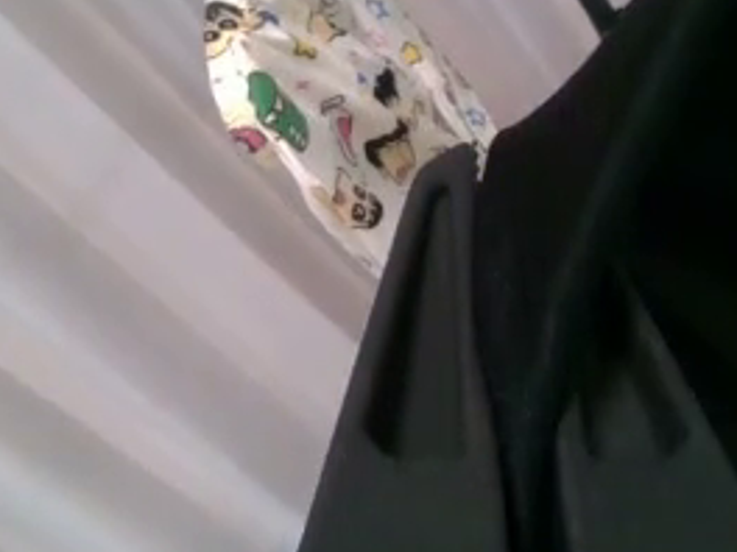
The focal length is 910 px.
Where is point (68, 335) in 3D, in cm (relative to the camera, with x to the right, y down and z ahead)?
(-40.7, 8.0, 127.0)

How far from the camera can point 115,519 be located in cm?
139.2

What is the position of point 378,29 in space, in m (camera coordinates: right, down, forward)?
(0.008, -0.181, 0.651)

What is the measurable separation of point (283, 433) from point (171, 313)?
0.975 ft

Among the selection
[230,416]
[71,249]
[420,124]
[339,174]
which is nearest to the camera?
[339,174]

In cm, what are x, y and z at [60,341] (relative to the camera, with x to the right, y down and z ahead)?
(-41.7, 8.8, 126.7)

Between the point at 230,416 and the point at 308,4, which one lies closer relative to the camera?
the point at 308,4

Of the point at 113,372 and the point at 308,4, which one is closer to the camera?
the point at 308,4

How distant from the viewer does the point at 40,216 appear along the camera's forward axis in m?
1.200

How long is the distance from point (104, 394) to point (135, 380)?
46 millimetres

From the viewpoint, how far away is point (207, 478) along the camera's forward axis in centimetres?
145.4

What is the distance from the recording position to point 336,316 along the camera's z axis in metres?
1.483

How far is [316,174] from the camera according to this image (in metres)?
0.503

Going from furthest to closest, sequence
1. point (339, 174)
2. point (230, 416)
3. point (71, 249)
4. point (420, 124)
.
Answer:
1. point (230, 416)
2. point (71, 249)
3. point (420, 124)
4. point (339, 174)

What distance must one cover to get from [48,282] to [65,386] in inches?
6.12

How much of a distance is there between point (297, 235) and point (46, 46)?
458 millimetres

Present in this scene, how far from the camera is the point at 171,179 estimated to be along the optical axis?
1271mm

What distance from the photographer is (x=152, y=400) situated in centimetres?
136.3

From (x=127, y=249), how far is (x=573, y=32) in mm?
852

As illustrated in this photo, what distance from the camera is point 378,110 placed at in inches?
23.76

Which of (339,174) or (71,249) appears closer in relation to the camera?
(339,174)

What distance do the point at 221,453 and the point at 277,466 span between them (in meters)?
0.105

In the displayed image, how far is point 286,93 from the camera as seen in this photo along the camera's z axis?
0.523 m
